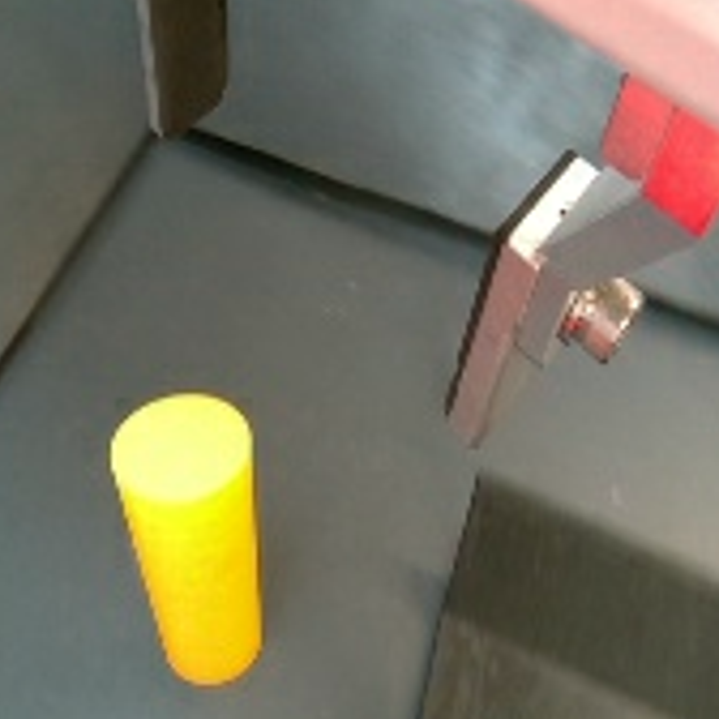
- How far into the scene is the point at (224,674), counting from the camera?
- About 0.227 meters.
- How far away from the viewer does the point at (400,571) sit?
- About 0.261 meters.
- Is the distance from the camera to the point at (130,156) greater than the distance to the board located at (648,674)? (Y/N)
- Y.
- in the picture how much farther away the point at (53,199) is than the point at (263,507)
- About 0.042 meters.
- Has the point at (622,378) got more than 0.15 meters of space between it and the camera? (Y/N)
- Y.
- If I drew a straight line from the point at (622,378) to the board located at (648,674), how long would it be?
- About 0.110 meters.
